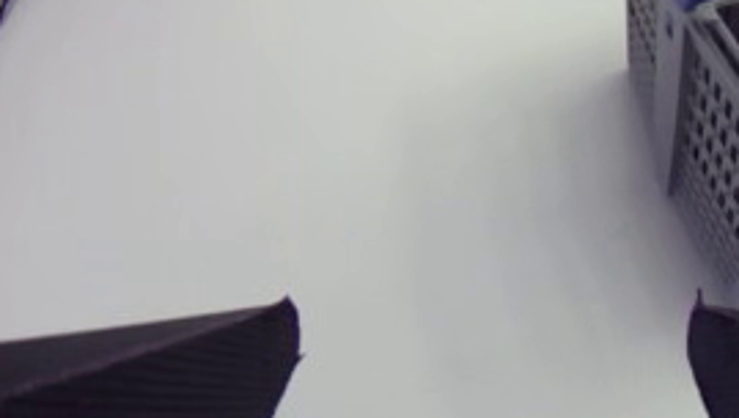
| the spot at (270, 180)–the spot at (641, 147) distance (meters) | 0.192 |
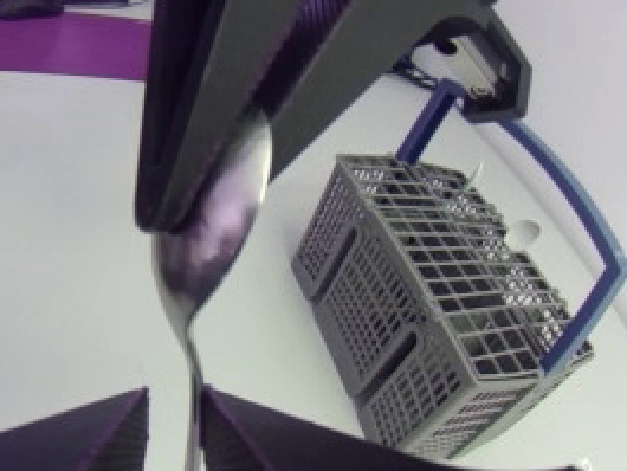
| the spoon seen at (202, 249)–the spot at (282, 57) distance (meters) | 0.037 |
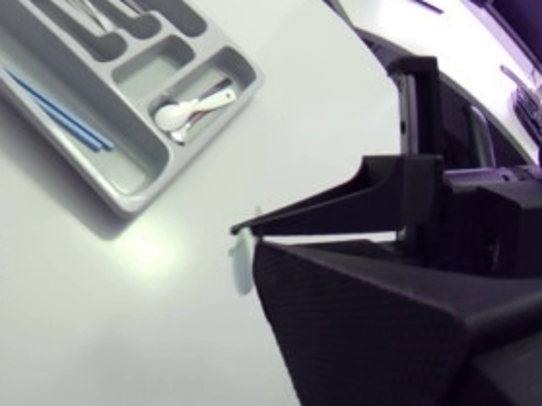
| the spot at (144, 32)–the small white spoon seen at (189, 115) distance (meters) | 0.121 |
